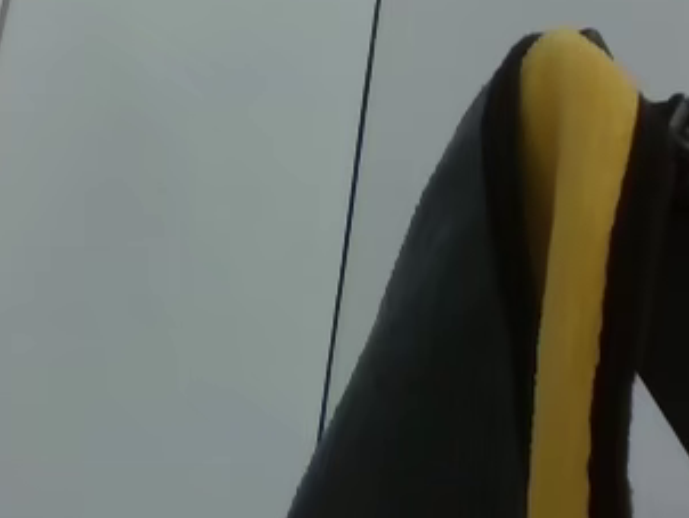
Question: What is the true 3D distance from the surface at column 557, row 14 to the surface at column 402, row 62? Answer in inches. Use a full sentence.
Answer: As the crow flies, the surface at column 557, row 14 to the surface at column 402, row 62 is 4.7 inches.

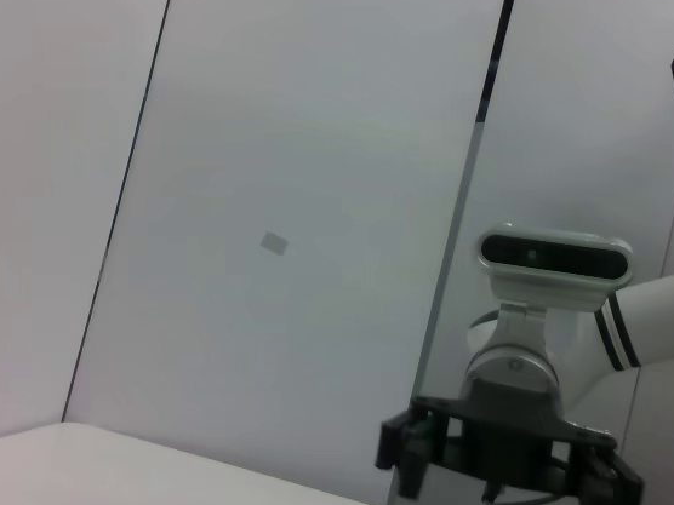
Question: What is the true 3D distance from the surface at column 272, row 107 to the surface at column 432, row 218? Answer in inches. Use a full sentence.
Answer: As the crow flies, the surface at column 272, row 107 to the surface at column 432, row 218 is 8.2 inches.

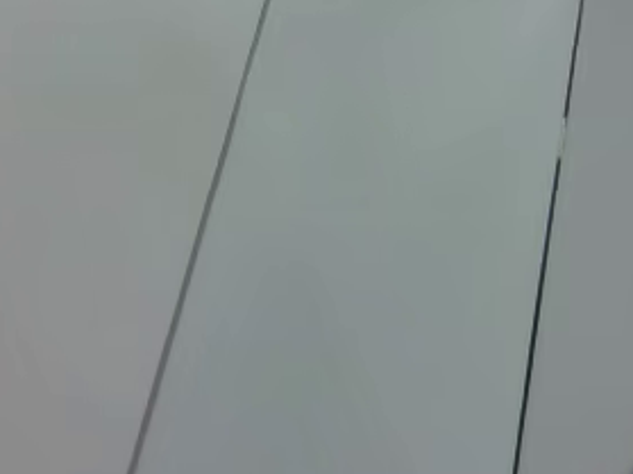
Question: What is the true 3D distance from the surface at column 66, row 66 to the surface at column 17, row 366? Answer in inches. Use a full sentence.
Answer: As the crow flies, the surface at column 66, row 66 to the surface at column 17, row 366 is 5.3 inches.

